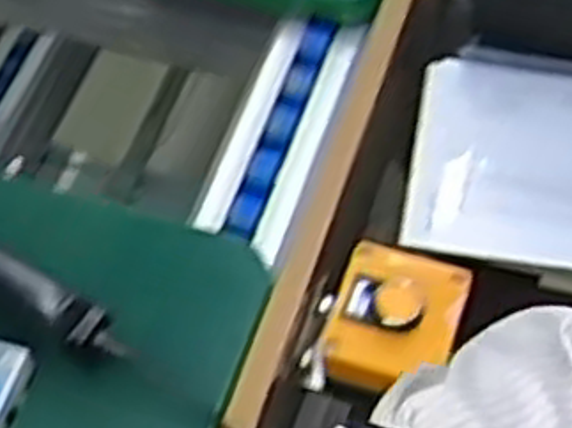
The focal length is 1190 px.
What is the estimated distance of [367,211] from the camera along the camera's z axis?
1083 millimetres

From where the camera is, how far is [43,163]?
1365 mm

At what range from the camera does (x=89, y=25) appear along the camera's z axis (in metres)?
1.03

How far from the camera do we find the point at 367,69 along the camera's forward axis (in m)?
0.85

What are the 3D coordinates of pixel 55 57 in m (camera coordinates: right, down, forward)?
(-0.245, -0.166, 1.260)

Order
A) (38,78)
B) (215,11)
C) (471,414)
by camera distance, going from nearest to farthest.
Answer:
(471,414), (215,11), (38,78)

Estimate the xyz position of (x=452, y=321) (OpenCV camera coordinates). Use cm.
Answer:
(9.6, 6.2, 69.1)

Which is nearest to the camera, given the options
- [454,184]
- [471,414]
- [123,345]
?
[471,414]

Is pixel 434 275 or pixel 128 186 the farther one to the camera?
pixel 128 186

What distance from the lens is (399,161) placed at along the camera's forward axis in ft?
3.46

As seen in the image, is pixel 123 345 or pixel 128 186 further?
pixel 128 186

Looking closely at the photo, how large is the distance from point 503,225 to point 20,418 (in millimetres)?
323

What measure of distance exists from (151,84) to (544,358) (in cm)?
87.2

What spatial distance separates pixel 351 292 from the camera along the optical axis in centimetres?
71.0

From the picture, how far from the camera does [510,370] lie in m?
0.50

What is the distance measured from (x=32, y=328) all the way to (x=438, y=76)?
326 millimetres

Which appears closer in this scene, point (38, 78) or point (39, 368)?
point (39, 368)

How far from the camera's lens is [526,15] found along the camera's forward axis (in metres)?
0.82

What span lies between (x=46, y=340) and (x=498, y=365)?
11.03 inches

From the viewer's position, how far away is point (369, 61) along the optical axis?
0.85 meters

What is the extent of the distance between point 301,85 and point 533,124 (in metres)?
0.16

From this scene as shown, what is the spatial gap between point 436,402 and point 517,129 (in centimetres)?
36.4

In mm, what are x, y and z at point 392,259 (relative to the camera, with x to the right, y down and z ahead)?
(63, 27, 709)
